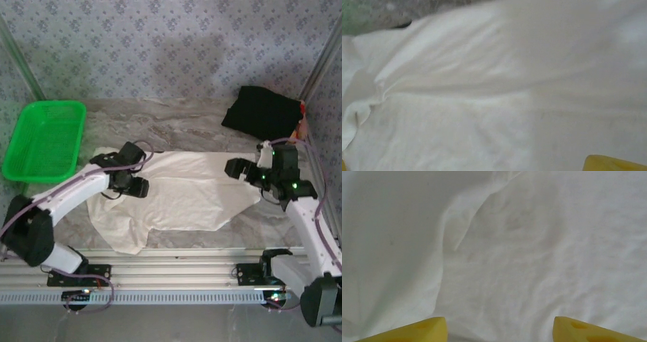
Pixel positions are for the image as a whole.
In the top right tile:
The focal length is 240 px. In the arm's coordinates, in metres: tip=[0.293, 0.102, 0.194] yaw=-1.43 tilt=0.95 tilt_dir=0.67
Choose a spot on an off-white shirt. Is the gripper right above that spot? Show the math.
Off-white shirt: at (510, 115)
Where the gripper would land: (572, 161)
Offset right in the picture ≈ -0.057 m
Offset up in the picture ≈ 0.053 m
Picture right, in the arm's axes = (cos(yaw), sin(yaw)) = (cos(-1.43), sin(-1.43)) = (0.140, -0.990)
Picture up, in the arm's axes = (-sin(yaw), cos(yaw)) = (0.990, 0.140)
Move = offset right × picture right + offset up × picture up = -0.057 × (0.140, -0.990) + 0.053 × (0.990, 0.140) = (0.044, 0.064) m
New position = tip + move = (0.293, 0.102) + (0.044, 0.064) = (0.337, 0.166) m
Length of the move = √(0.044² + 0.064²) = 0.078 m
Lined up (within 0.02 m)? 0.078 ≥ 0.02, so no
